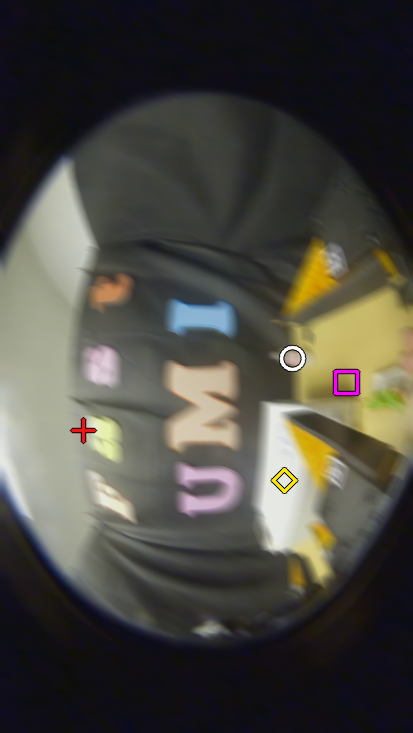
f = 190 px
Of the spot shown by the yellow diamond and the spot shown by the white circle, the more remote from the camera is the spot shown by the white circle.
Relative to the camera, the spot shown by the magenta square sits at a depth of 17 inches.
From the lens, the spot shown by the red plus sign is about 28 inches away.
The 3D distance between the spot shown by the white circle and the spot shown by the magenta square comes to 10 inches.
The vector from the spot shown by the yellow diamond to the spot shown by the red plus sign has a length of 42 inches.
